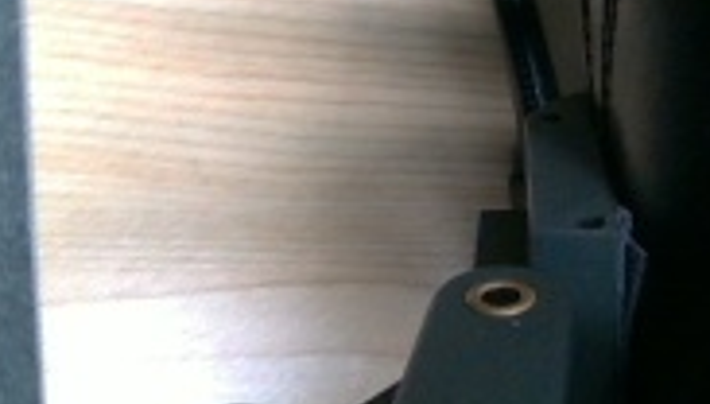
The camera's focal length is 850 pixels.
Prompt: Which is closer to where the photo was taken from, the point at (x=444, y=339) or the point at (x=502, y=149)?
A) the point at (x=444, y=339) B) the point at (x=502, y=149)
Response: A

Prompt: The point at (x=692, y=87) to the point at (x=141, y=223), how far?
A) 10.6 centimeters B) 17.5 centimeters C) 28.7 centimeters
Response: A

Prompt: Of the point at (x=285, y=285) and the point at (x=583, y=200), which sits deeper in the scene?
A) the point at (x=285, y=285) B) the point at (x=583, y=200)
Response: A

Prompt: Under 20 centimeters from the camera, the point at (x=692, y=87)?
A) Yes B) No
Response: A

Prompt: What depth would a depth sensor at the camera report for the point at (x=141, y=223)?
A) 108.5 centimeters B) 56.8 centimeters C) 15.5 centimeters D) 29.7 centimeters
Response: C

Prompt: Tell me if the point at (x=292, y=339) is beyond 20 centimeters from the camera.
A) Yes B) No
Response: B

